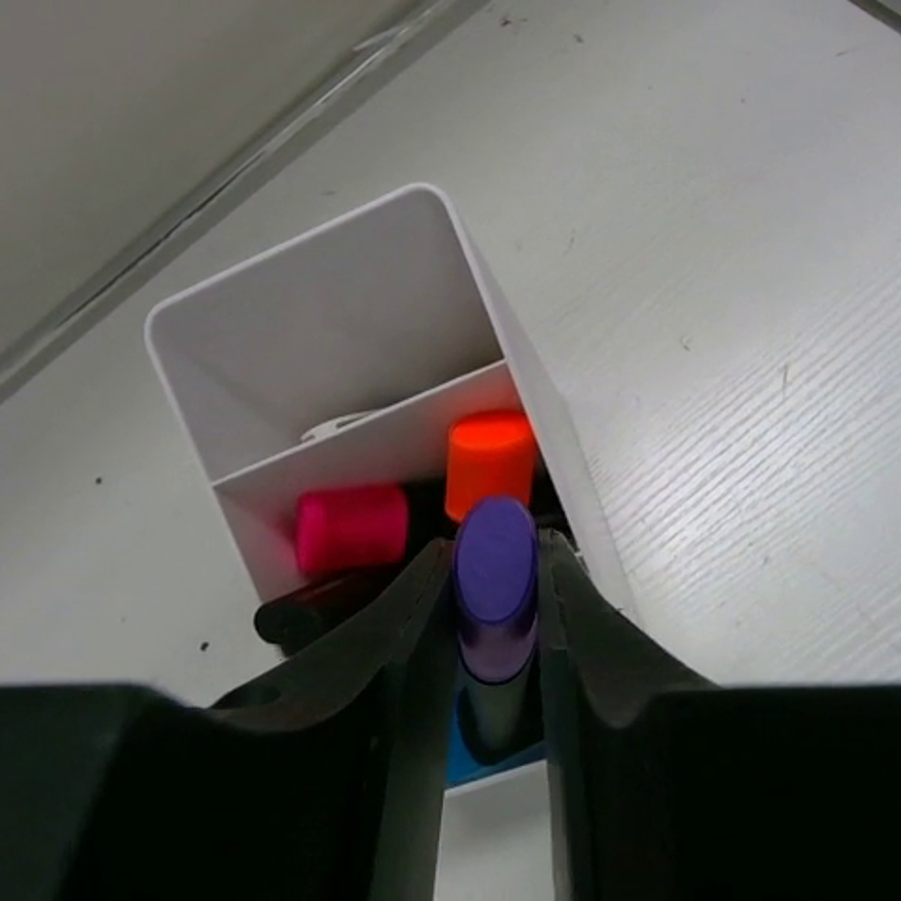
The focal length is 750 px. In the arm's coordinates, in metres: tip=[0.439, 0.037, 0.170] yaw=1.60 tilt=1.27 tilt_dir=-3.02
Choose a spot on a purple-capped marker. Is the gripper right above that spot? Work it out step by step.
Purple-capped marker: at (494, 560)
Going straight down, the gripper lands at: (499, 551)
Offset right in the image ~ 0.005 m
Offset up in the image ~ -0.006 m
Image right, in the arm's axes = (cos(yaw), sin(yaw)) = (cos(1.60), sin(1.60)) = (-0.029, 1.000)
Image up, in the arm's axes = (-sin(yaw), cos(yaw)) = (-1.000, -0.029)
Move = offset right * image right + offset up * image up = 0.005 * (-0.029, 1.000) + (-0.006) * (-1.000, -0.029) = (0.006, 0.005) m
New position = tip + move = (0.439, 0.037) + (0.006, 0.005) = (0.445, 0.042) m
Distance to move = sqrt(0.006**2 + 0.005**2) = 0.008 m
Lined up (within 0.02 m)? 0.008 < 0.02, so yes
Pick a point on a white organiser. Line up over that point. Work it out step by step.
White organiser: at (325, 301)
Going straight down, the gripper lands at: (499, 551)
Offset right in the image ~ -0.064 m
Offset up in the image ~ 0.089 m
Image right, in the arm's axes = (cos(yaw), sin(yaw)) = (cos(1.60), sin(1.60)) = (-0.029, 1.000)
Image up, in the arm's axes = (-sin(yaw), cos(yaw)) = (-1.000, -0.029)
Move = offset right * image right + offset up * image up = -0.064 * (-0.029, 1.000) + 0.089 * (-1.000, -0.029) = (-0.087, -0.067) m
New position = tip + move = (0.439, 0.037) + (-0.087, -0.067) = (0.352, -0.030) m
Distance to move = sqrt((-0.087)**2 + (-0.067)**2) = 0.110 m
Lined up already (within 0.02 m)? 0.110 >= 0.02, so no
